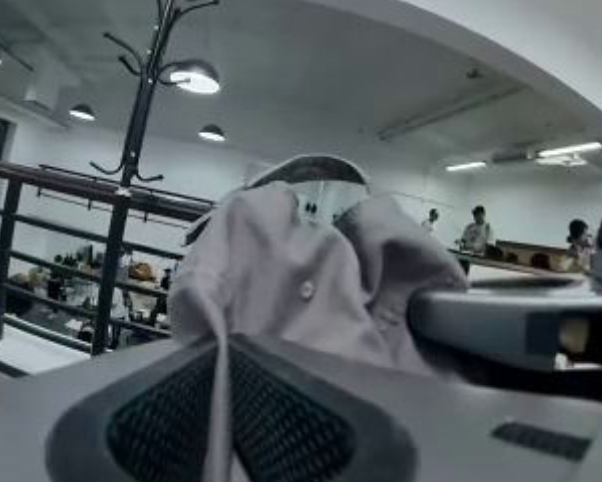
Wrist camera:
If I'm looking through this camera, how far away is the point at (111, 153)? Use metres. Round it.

Somewhere near 5.15 m.

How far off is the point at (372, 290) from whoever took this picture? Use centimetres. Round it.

That's 17 cm.

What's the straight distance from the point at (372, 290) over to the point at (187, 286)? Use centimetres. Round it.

The distance is about 10 cm.

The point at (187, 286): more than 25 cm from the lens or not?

No.

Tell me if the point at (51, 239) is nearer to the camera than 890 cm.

Yes.

